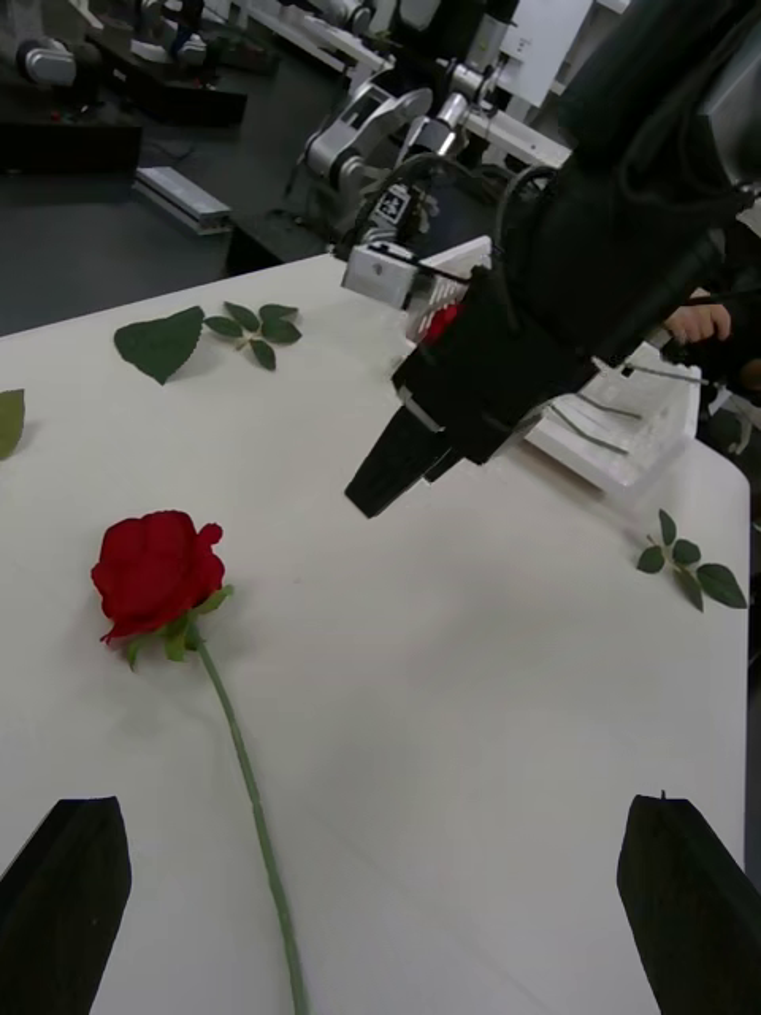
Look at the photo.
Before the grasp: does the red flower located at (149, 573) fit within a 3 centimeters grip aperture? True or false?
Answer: false
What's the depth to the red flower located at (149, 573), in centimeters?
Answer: about 36.0 centimeters
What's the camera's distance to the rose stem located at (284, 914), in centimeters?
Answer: about 31.5 centimeters
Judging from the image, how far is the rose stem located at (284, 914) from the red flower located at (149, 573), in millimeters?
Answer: about 195 millimeters
